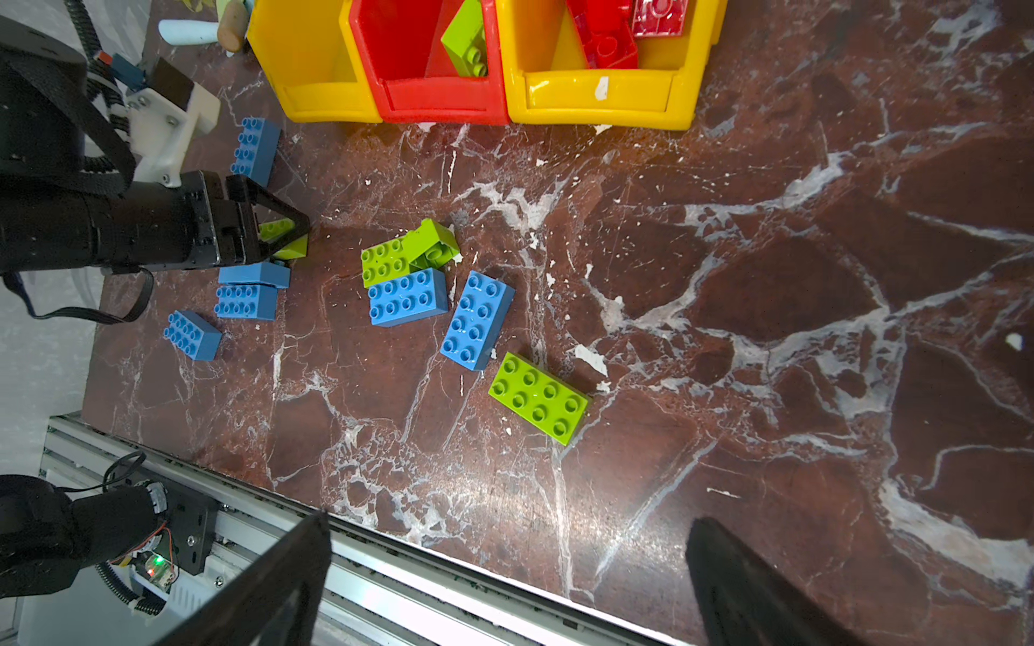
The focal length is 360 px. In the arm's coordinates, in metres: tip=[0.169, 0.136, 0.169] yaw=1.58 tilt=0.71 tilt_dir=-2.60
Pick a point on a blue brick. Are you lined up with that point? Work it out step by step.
Blue brick: at (482, 308)
Where the gripper would land, going straight down: (597, 435)
Gap right in the image ~ -0.076 m
Gap up in the image ~ 0.083 m
Image right, in the arm's axes = (cos(yaw), sin(yaw)) = (cos(1.58), sin(1.58)) = (-0.009, 1.000)
Image up, in the arm's axes = (-sin(yaw), cos(yaw)) = (-1.000, -0.009)
Move = gap right * image right + gap up * image up = -0.076 * (-0.009, 1.000) + 0.083 * (-1.000, -0.009) = (-0.082, -0.077) m
Goal = tip + move = (0.169, 0.136) + (-0.082, -0.077) = (0.087, 0.059) m
Length of the move = sqrt((-0.082)**2 + (-0.077)**2) = 0.112 m
Lined up (within 0.02 m)? 0.112 >= 0.02, so no
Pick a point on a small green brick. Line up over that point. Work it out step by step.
Small green brick: at (529, 391)
Where the gripper would land, going straight down: (597, 435)
Gap right in the image ~ -0.042 m
Gap up in the image ~ 0.027 m
Image right, in the arm's axes = (cos(yaw), sin(yaw)) = (cos(1.58), sin(1.58)) = (-0.009, 1.000)
Image up, in the arm's axes = (-sin(yaw), cos(yaw)) = (-1.000, -0.009)
Move = gap right * image right + gap up * image up = -0.042 * (-0.009, 1.000) + 0.027 * (-1.000, -0.009) = (-0.027, -0.042) m
Goal = tip + move = (0.169, 0.136) + (-0.027, -0.042) = (0.142, 0.094) m
Length of the move = sqrt((-0.027)**2 + (-0.042)**2) = 0.050 m
Already lined up (within 0.02 m)? 0.050 >= 0.02, so no
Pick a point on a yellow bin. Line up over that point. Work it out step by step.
Yellow bin: at (554, 92)
Where the gripper would land, going straight down: (597, 435)
Gap right in the image ~ -0.014 m
Gap up in the image ~ 0.210 m
Image right, in the arm's axes = (cos(yaw), sin(yaw)) = (cos(1.58), sin(1.58)) = (-0.009, 1.000)
Image up, in the arm's axes = (-sin(yaw), cos(yaw)) = (-1.000, -0.009)
Move = gap right * image right + gap up * image up = -0.014 * (-0.009, 1.000) + 0.210 * (-1.000, -0.009) = (-0.210, -0.016) m
Goal = tip + move = (0.169, 0.136) + (-0.210, -0.016) = (-0.041, 0.120) m
Length of the move = sqrt((-0.210)**2 + (-0.016)**2) = 0.211 m
Already lined up (within 0.02 m)? 0.211 >= 0.02, so no
